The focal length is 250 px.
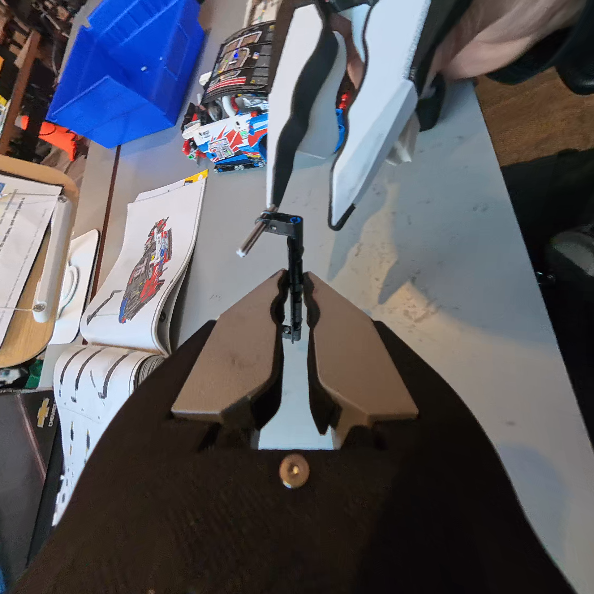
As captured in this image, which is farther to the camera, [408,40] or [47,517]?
[47,517]

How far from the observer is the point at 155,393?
0.226 ft

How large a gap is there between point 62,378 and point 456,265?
0.474 metres

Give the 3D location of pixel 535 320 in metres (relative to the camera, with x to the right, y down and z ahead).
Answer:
(0.142, 0.014, 0.148)

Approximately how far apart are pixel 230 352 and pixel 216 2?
67.3 centimetres

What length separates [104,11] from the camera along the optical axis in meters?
0.464

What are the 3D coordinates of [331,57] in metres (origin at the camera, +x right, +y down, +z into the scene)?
(0.018, -0.127, 0.132)

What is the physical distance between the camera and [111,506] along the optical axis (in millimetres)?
47

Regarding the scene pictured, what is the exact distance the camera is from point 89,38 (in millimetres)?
513

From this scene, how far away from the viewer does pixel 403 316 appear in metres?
0.186

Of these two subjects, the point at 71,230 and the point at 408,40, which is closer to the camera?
the point at 408,40

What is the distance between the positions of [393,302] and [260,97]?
0.710 ft

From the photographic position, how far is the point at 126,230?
0.433 meters

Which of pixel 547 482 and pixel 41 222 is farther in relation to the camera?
pixel 41 222

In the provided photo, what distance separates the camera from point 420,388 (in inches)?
2.76

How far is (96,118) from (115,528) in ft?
2.101

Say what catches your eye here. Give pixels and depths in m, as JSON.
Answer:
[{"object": "grey rod", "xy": [254, 238], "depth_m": 0.116}, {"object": "table", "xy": [418, 289], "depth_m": 0.184}]

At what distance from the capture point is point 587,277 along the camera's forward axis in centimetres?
15.3
